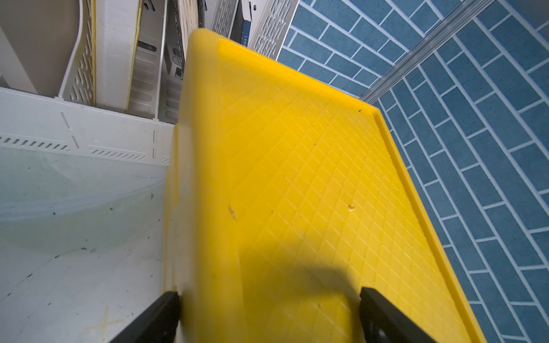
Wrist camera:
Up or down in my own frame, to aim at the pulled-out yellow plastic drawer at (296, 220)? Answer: up
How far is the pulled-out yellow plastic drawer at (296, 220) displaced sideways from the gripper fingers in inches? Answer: right: 0.5
